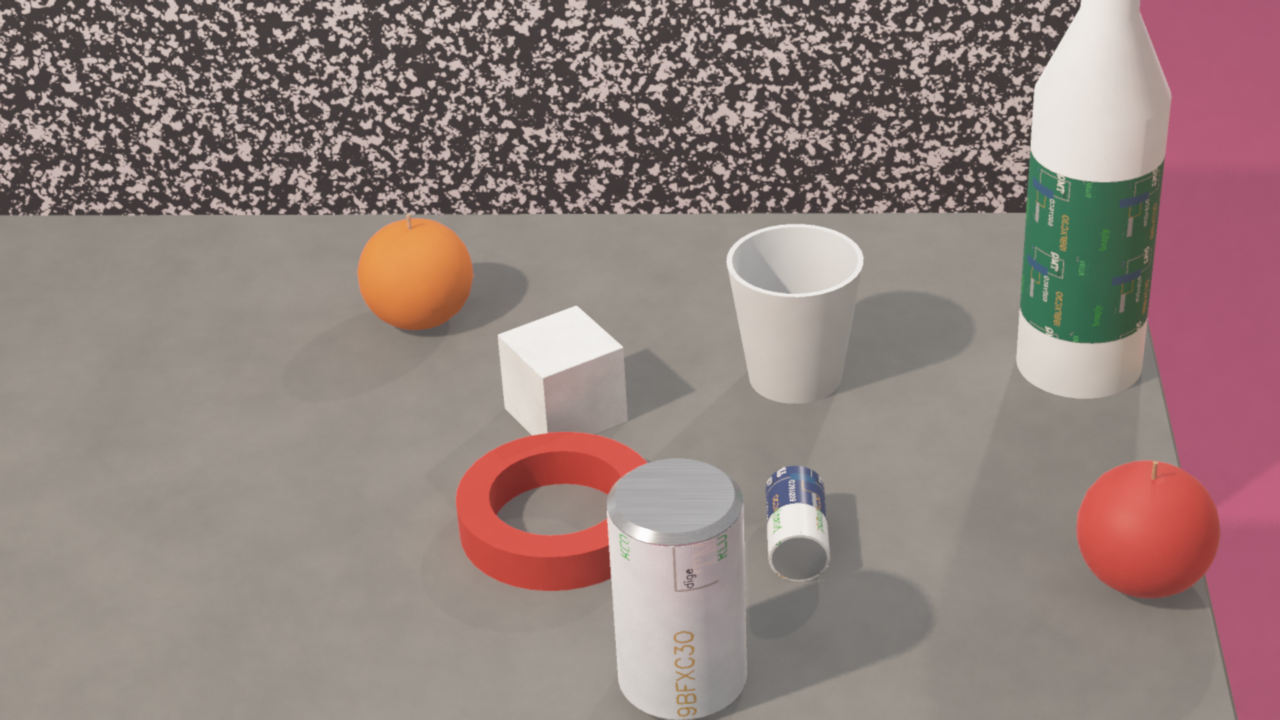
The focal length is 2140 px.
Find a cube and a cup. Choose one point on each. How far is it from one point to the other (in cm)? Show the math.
Cube: at (563, 375), depth ≈ 124.5 cm
Cup: at (795, 326), depth ≈ 125.6 cm
Gap in the image plane ≈ 13.8 cm
Depth gap = 125.6 - 124.5 = 1.1 cm
Total distance = √(gap in the image plane² + depth gap²) = √(13.8² + 1.1²) = 13.8 cm
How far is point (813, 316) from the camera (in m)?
1.25
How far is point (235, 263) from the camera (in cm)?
146.0
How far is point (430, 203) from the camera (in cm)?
186.5
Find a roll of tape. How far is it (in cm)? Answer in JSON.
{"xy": [525, 474], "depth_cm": 123.2}
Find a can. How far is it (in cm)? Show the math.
Pixel: (678, 588)
Edges: (612, 590), (744, 587)
Size in the image = √((744 - 612)² + (590 - 587)²) = 132 px
Actual size ≈ 6.4 cm
Distance = focal length · actual size / size in the image = 2140 · 6.4 / 132 = 103.8 cm
